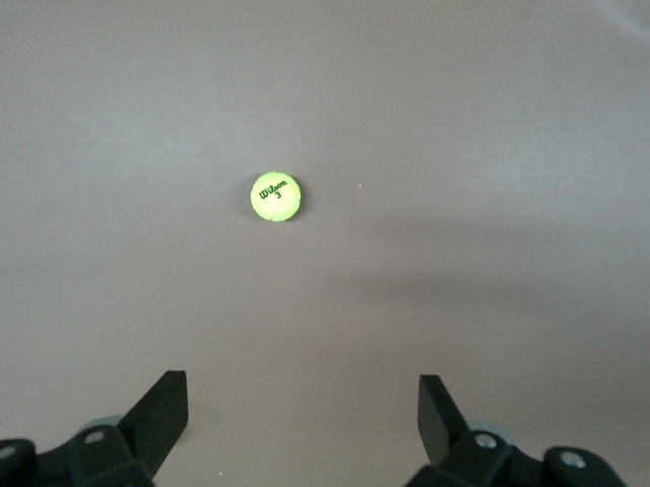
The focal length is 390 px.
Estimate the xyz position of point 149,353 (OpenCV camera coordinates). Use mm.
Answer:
(-282, 167, 618)

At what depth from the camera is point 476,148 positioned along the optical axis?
580 mm

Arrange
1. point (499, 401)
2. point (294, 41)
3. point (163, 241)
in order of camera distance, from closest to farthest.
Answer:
point (294, 41), point (163, 241), point (499, 401)

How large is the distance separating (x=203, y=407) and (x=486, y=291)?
490 millimetres

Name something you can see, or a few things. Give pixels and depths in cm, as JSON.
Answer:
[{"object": "tennis ball", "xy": [275, 198], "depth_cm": 52.8}]

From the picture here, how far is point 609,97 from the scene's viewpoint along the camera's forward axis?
0.573 meters

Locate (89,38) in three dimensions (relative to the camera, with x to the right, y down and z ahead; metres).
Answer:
(-0.332, -0.292, 0.543)

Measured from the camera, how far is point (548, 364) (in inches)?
25.15

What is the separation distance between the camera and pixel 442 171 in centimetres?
58.4

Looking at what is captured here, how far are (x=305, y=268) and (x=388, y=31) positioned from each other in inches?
14.19

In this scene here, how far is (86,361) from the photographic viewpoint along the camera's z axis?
617 mm

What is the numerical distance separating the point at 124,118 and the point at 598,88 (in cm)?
69.0

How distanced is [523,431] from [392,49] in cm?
64.6

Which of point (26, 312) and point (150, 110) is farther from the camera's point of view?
point (26, 312)

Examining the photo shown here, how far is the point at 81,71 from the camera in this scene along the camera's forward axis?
21.62 inches

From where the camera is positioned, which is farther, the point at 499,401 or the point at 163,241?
the point at 499,401

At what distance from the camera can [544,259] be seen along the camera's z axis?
0.610 meters

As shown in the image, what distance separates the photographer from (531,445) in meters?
0.661
